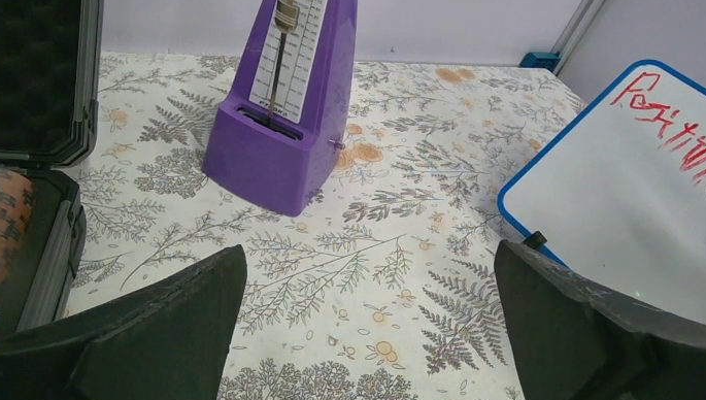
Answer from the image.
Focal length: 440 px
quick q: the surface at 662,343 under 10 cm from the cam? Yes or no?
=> yes
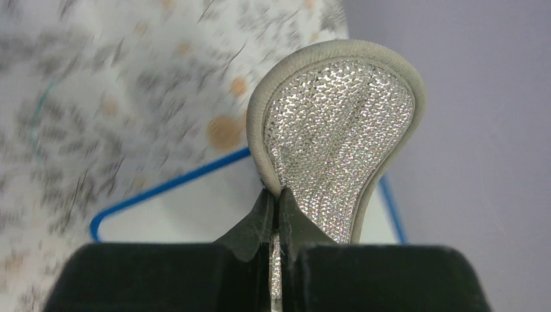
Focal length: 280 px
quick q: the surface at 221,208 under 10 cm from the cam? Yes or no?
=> no
